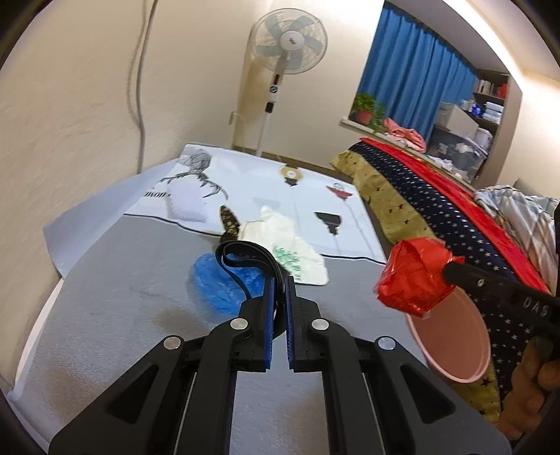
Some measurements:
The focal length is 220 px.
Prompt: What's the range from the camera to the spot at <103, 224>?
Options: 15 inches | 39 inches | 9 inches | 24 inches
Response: 9 inches

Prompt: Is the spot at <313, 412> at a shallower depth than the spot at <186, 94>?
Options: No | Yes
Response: Yes

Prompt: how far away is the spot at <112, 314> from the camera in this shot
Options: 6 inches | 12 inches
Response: 6 inches

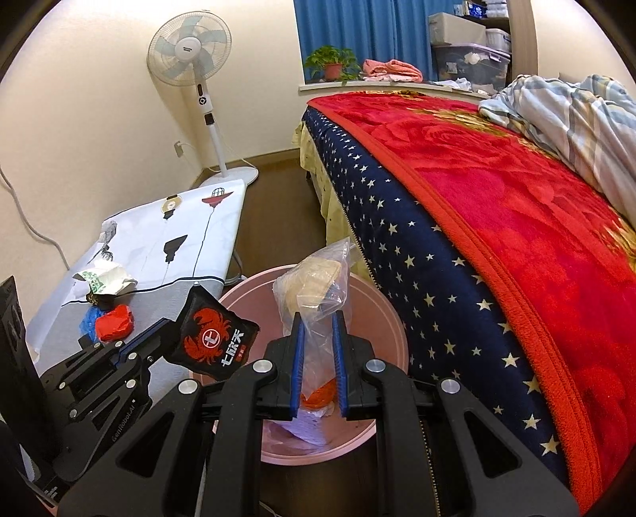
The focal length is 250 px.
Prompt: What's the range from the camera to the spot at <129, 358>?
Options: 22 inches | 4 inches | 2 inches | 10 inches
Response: 4 inches

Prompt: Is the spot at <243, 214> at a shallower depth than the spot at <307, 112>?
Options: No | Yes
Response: No

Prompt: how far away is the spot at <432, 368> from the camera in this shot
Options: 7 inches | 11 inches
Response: 7 inches

